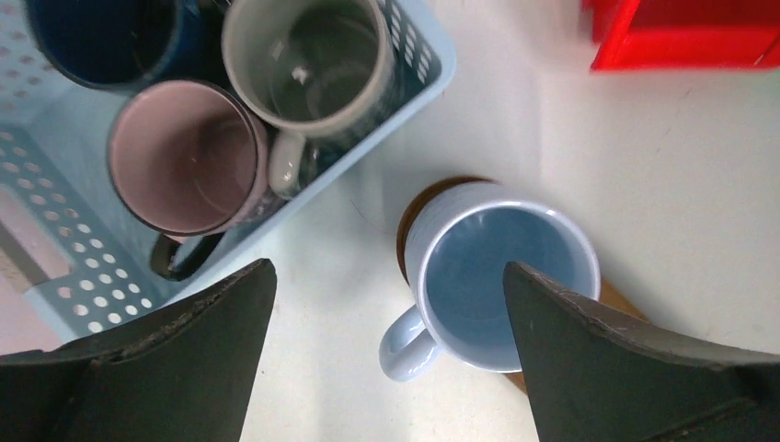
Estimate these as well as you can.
What's the distance to the dark blue mug at pixel (101, 38) from the camera position? Use m. Answer: 0.264 metres
Relative to my fingertips, how far to the side is the dark blue mug at pixel (101, 38)? Use m. Answer: 0.194 metres to the left
If I wanted my jaws lined up with the pink mug at pixel (184, 157), how far would I slide sideways? Use m. Answer: 0.149 metres to the left
What forward advance puts the fingertips level with the grey mug at pixel (307, 55)? Use m. Answer: 0.202 metres
Must the jaws be moved left so they line up with the grey mug at pixel (307, 55)? Reply YES or NO. Answer: YES
